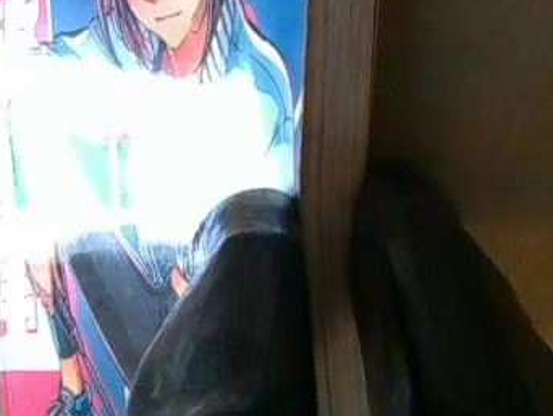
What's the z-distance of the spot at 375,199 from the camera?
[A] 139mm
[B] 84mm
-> [B] 84mm
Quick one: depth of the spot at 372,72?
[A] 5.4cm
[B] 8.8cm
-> [B] 8.8cm
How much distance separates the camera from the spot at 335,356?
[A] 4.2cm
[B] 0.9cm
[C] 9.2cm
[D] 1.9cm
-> [C] 9.2cm
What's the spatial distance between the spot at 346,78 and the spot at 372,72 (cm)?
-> 0.4cm
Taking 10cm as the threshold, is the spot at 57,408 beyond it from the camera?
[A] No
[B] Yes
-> [B] Yes
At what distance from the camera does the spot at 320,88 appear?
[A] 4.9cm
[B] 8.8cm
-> [B] 8.8cm
